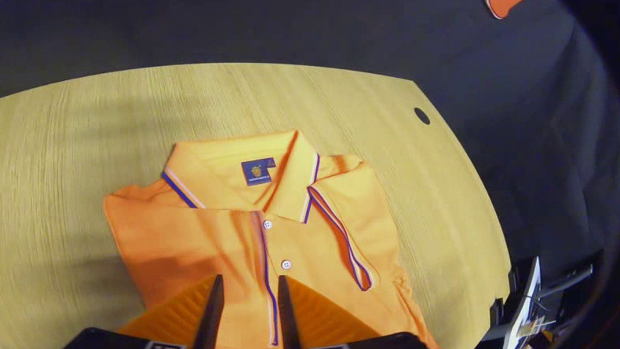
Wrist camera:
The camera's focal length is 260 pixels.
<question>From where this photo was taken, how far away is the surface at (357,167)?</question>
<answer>33.2 centimeters or so.</answer>
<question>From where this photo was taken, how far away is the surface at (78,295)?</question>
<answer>12.0 centimeters or so.</answer>
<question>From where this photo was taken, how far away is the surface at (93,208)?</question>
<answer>16.6 centimeters or so.</answer>
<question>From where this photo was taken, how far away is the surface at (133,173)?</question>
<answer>20.5 centimeters or so.</answer>
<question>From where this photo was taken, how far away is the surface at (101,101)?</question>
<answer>21.8 centimeters or so.</answer>
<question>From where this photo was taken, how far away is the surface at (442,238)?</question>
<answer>37.8 centimeters or so.</answer>
